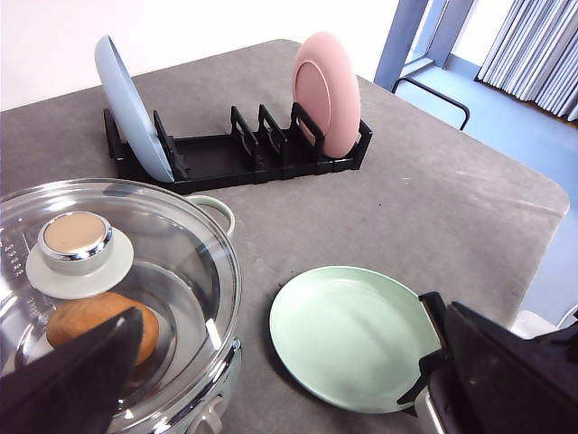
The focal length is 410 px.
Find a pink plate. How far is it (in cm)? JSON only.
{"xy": [326, 88], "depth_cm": 61.6}
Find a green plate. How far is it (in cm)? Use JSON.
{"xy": [352, 330], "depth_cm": 50.1}
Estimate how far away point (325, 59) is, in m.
0.604
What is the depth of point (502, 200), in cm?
77.0
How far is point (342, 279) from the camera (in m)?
0.543
